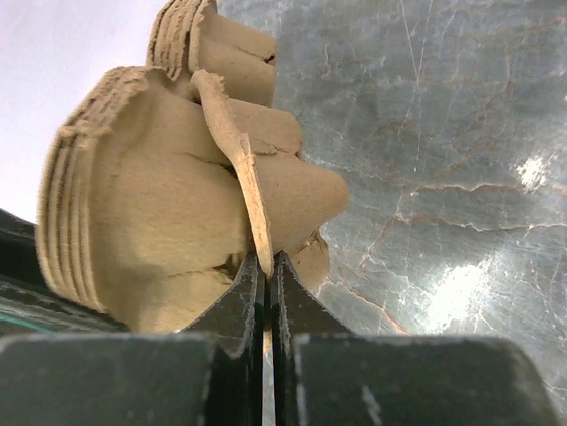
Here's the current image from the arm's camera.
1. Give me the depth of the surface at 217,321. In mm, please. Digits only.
85
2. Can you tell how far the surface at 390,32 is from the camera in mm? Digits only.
240
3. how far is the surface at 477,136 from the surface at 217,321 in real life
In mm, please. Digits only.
183
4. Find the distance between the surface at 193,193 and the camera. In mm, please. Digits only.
123
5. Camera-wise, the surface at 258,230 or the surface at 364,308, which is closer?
surface at 258,230
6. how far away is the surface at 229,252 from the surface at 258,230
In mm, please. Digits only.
19
